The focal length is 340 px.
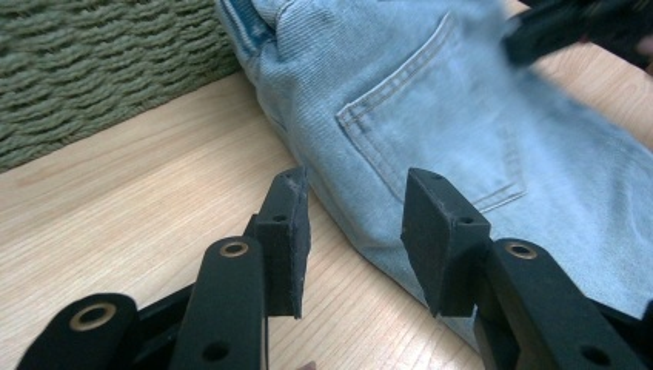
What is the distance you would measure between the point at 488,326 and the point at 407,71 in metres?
0.158

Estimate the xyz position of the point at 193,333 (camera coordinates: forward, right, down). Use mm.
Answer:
(51, -21, 23)

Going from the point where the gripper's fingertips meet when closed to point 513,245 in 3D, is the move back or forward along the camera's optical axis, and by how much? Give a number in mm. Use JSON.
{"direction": "back", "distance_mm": 41}

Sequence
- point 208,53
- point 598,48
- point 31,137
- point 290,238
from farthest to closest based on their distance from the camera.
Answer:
1. point 598,48
2. point 208,53
3. point 31,137
4. point 290,238

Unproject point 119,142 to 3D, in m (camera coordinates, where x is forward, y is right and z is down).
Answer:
(0.214, -0.133, -0.028)

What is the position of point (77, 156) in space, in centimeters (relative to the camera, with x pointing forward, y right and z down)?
(20.4, -15.3, -1.8)

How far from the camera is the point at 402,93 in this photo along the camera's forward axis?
7.69 inches

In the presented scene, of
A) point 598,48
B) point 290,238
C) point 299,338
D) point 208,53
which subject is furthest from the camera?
point 598,48

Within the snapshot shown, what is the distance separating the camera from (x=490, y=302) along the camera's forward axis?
7.2cm

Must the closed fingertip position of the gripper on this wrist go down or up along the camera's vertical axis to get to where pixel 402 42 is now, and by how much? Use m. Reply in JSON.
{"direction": "up", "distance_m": 0.089}

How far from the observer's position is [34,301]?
158mm

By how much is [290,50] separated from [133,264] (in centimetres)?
13.7

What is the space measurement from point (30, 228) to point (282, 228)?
0.178m

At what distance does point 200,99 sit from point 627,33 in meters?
0.273

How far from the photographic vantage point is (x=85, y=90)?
0.625 feet

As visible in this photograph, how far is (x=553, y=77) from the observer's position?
330mm

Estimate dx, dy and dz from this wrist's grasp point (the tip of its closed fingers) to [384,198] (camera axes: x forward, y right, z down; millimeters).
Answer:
(65, 21, -1)

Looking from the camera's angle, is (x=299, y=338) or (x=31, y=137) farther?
(x=31, y=137)

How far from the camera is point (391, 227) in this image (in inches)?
6.98

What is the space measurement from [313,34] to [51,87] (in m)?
0.144

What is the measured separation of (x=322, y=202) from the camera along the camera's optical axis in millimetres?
203

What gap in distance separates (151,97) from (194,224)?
98 mm

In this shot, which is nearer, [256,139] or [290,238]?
[290,238]

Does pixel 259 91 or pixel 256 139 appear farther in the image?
pixel 256 139

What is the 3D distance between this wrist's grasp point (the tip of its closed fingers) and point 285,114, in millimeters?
86

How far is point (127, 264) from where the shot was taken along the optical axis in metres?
0.174

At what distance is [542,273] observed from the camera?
64 mm
